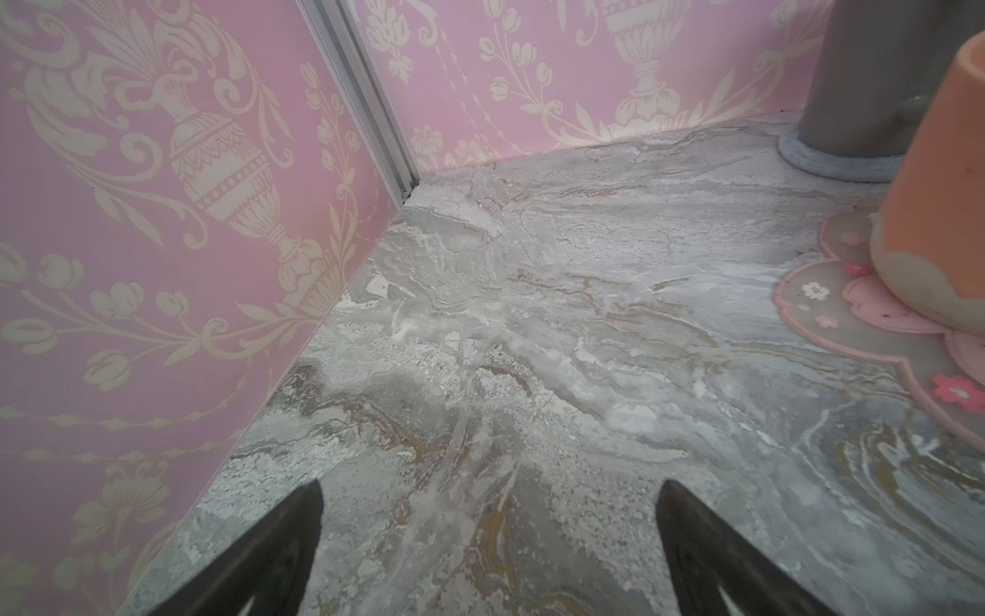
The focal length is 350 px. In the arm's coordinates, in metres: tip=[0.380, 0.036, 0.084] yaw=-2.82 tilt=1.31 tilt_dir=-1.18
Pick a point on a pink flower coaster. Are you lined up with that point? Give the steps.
Pink flower coaster: pixel (836, 302)
Going straight down, the gripper lands at: (528, 574)
Gap right in the picture ~ 0.175 m
Gap up in the picture ~ 0.098 m
Picture right, in the arm's axes = (cos(yaw), sin(yaw)) = (cos(-2.82), sin(-2.82)) = (-0.949, -0.316)
Picture up, in the arm's axes = (-sin(yaw), cos(yaw)) = (0.316, -0.949)
Move = gap right * picture right + gap up * picture up = 0.175 * (-0.949, -0.316) + 0.098 * (0.316, -0.949) = (-0.135, -0.148) m
Target = tip + move = (0.380, 0.036) + (-0.135, -0.148) = (0.245, -0.112) m
Distance to move = sqrt((-0.135)**2 + (-0.148)**2) = 0.200 m
Lined up (within 0.02 m)? 0.200 >= 0.02, so no
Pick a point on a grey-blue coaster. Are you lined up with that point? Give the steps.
Grey-blue coaster: pixel (839, 168)
Going straight down, the gripper lands at: (528, 574)
Gap right in the picture ~ 0.242 m
Gap up in the picture ~ 0.200 m
Picture right, in the arm's axes = (cos(yaw), sin(yaw)) = (cos(-2.82), sin(-2.82)) = (-0.949, -0.316)
Picture up, in the arm's axes = (-sin(yaw), cos(yaw)) = (0.316, -0.949)
Move = gap right * picture right + gap up * picture up = 0.242 * (-0.949, -0.316) + 0.200 * (0.316, -0.949) = (-0.166, -0.266) m
Target = tip + move = (0.380, 0.036) + (-0.166, -0.266) = (0.214, -0.230) m
Distance to move = sqrt((-0.166)**2 + (-0.266)**2) = 0.314 m
Lined up (within 0.02 m)? 0.314 >= 0.02, so no
